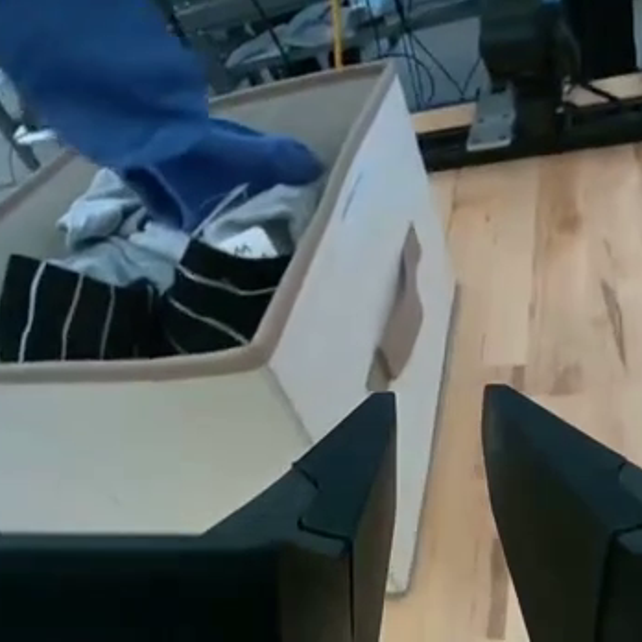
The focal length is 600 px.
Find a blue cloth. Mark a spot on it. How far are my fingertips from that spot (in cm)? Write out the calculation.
Where the fingertips would meet: pixel (445, 421), depth ≈ 11.0 cm
Blue cloth: pixel (104, 72), depth ≈ 32.8 cm
Ahead = object depth - fingertip depth = 32.8 - 11.0 = 21.8 cm
Right of the fingertips ≈ -16.8 cm
Down from the fingertips ≈ -15.4 cm
Distance = √(ahead² + right² + down²) = √(21.8² + (-16.8)² + (-15.4)²) = 31.5 cm
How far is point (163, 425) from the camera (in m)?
0.261
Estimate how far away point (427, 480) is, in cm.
41.6
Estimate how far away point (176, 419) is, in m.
0.255
